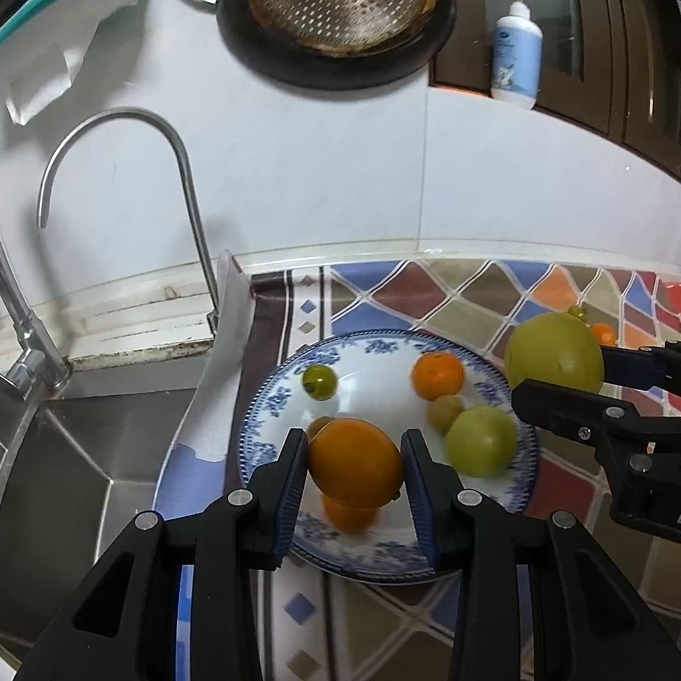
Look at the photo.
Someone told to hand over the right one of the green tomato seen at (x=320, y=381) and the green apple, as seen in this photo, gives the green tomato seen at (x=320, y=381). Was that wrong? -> yes
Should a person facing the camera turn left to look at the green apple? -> yes
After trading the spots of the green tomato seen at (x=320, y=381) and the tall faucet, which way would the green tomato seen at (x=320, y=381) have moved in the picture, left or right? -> left
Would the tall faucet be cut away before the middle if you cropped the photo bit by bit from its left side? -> yes
